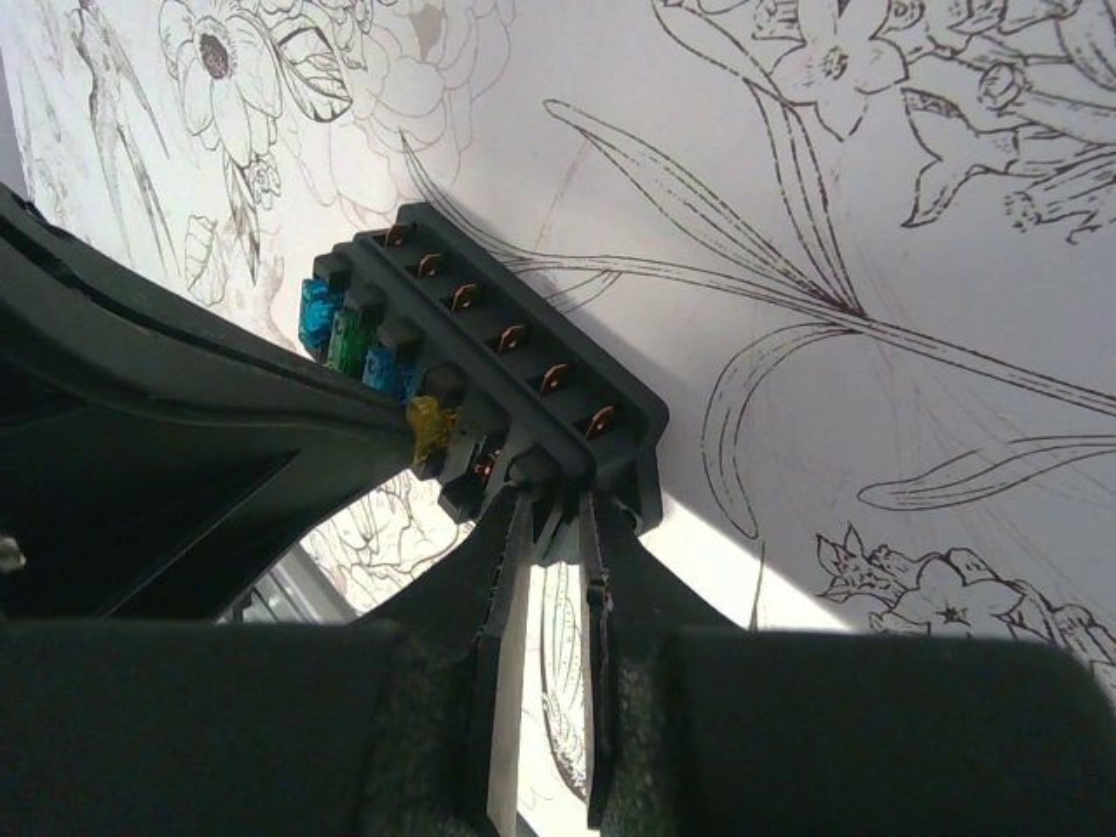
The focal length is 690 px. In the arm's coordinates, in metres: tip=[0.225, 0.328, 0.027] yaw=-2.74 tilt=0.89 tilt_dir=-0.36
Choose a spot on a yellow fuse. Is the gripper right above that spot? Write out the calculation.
Yellow fuse: pixel (429, 422)
Where the gripper would land: (610, 472)
Offset right in the picture: about -0.024 m
Offset up in the picture: about 0.016 m
Picture right, in the arm's axes = (cos(yaw), sin(yaw)) = (cos(-2.74), sin(-2.74)) = (-0.920, -0.391)
Picture up, in the arm's axes = (-sin(yaw), cos(yaw)) = (0.391, -0.920)
Move = offset right * picture right + offset up * picture up = -0.024 * (-0.920, -0.391) + 0.016 * (0.391, -0.920) = (0.028, -0.005) m
Goal = tip + move = (0.225, 0.328) + (0.028, -0.005) = (0.253, 0.323) m
Length of the move = sqrt(0.028^2 + (-0.005)^2) = 0.028 m
Lined up (within 0.02 m)? 0.028 >= 0.02, so no
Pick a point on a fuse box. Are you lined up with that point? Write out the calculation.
Fuse box: pixel (506, 340)
Where the gripper would land: (610, 472)
Offset right in the picture: about -0.018 m
Offset up in the picture: about 0.032 m
Picture right, in the arm's axes = (cos(yaw), sin(yaw)) = (cos(-2.74), sin(-2.74)) = (-0.920, -0.391)
Picture up, in the arm's axes = (-sin(yaw), cos(yaw)) = (0.391, -0.920)
Move = offset right * picture right + offset up * picture up = -0.018 * (-0.920, -0.391) + 0.032 * (0.391, -0.920) = (0.029, -0.022) m
Goal = tip + move = (0.225, 0.328) + (0.029, -0.022) = (0.254, 0.306) m
Length of the move = sqrt(0.029^2 + (-0.022)^2) = 0.036 m
Lined up (within 0.02 m)? 0.036 >= 0.02, so no
